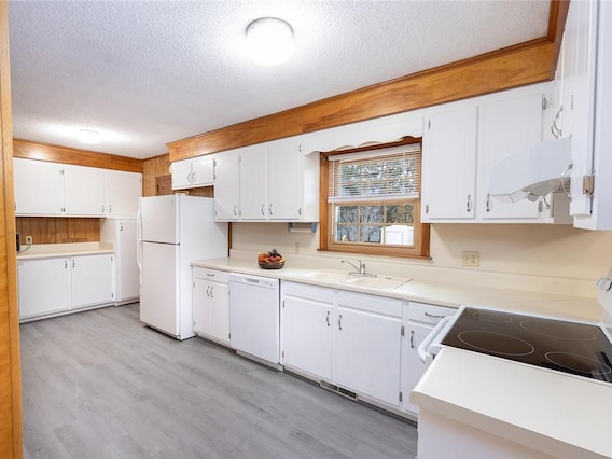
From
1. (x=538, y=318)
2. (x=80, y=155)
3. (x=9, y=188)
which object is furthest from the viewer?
(x=80, y=155)

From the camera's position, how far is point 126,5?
1505 millimetres

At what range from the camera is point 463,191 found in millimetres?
2117

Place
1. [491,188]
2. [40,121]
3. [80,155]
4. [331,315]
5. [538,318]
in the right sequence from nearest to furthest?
[491,188], [538,318], [331,315], [40,121], [80,155]

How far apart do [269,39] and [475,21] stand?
112 centimetres

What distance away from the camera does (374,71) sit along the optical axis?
223cm

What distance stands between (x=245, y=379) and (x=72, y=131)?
351 centimetres

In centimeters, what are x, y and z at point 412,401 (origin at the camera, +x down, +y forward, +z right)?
(50, 92, 31)

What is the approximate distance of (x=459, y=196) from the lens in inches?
83.8

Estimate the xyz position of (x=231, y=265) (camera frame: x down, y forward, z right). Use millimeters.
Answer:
(383, 3230, -798)

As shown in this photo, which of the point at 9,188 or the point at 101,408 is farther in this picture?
the point at 101,408

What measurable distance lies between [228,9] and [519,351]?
202cm

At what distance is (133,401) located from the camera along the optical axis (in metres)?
2.27

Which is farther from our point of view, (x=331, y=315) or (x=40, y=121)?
(x=40, y=121)

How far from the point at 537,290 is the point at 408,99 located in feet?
5.15

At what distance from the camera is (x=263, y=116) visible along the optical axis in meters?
3.16

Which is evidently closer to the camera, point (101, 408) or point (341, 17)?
point (341, 17)

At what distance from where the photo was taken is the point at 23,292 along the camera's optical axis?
3.77 metres

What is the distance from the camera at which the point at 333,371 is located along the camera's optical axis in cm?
240

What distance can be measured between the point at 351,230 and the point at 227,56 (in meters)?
1.81

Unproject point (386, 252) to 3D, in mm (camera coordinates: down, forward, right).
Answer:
(203, 2723, 694)

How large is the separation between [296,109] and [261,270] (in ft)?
5.12

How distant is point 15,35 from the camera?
5.55 feet
